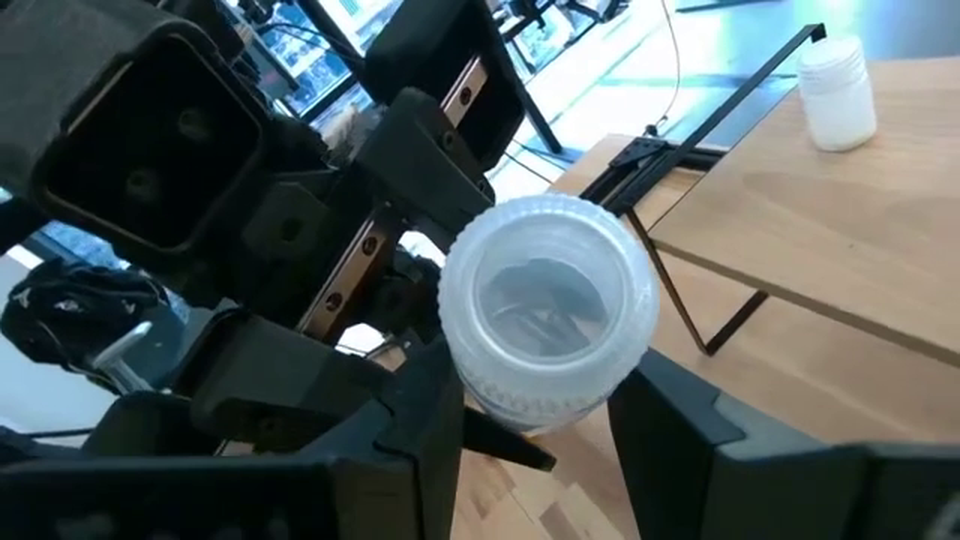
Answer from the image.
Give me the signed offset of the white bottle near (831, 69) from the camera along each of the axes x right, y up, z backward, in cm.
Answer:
(19.1, 11.2, -26.9)
